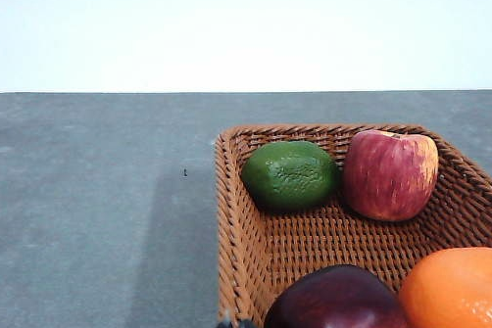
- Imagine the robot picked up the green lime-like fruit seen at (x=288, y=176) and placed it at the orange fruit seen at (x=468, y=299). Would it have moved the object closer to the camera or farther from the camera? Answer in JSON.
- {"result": "closer"}
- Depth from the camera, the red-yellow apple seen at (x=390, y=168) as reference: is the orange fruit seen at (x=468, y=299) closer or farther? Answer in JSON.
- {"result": "closer"}
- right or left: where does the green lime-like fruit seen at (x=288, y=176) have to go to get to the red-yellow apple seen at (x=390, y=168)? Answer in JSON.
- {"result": "right"}
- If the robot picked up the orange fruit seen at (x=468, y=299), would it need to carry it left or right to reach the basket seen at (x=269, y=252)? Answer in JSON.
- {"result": "left"}
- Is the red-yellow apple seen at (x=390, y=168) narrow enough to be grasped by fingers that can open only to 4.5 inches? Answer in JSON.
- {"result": true}
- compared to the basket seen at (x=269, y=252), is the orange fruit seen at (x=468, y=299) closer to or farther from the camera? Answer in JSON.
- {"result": "closer"}
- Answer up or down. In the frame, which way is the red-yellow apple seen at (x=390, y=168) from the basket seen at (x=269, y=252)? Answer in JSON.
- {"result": "up"}
